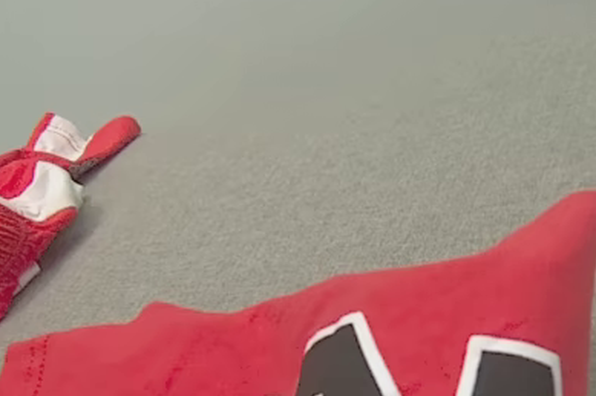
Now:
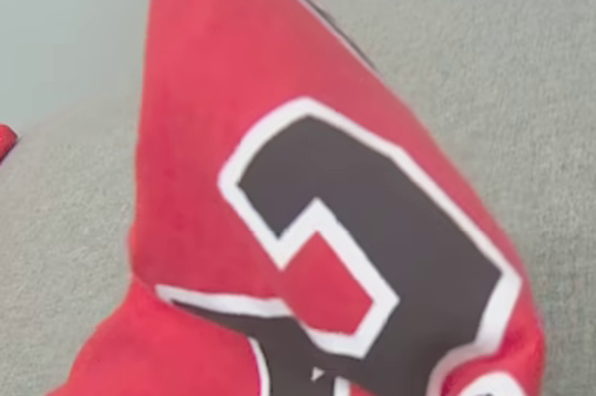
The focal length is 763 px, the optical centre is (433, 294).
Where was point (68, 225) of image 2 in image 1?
[211, 183]
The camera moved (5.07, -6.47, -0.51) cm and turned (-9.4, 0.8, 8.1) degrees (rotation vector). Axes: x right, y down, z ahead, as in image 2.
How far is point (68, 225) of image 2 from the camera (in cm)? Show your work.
Match in image 1: (211, 183)
Lens distortion: small
Corrected for the turn = (211, 183) rotated by (9.4, -0.8, -8.1) degrees = (168, 86)
Shift in y = 86 - 225 = -139 px
Pixels from centre = 86 - 294 = -208 px
Depth = (focal length * move down - pixels from centre * move ahead) / shift = (763 * (-6.47) - (-208) * (-0.51)) / (-139) = (-4936.61 - 106.08) / (-139) = -5042.69 / (-139) = 36.3 cm
